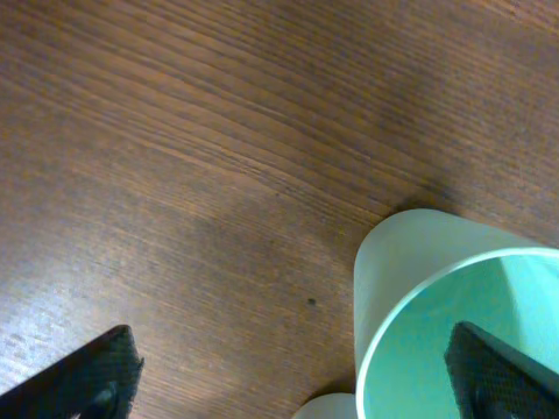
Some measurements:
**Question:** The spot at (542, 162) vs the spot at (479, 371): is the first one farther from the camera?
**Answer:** yes

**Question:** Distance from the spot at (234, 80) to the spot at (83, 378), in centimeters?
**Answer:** 13cm

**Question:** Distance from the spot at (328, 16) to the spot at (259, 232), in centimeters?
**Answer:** 10cm

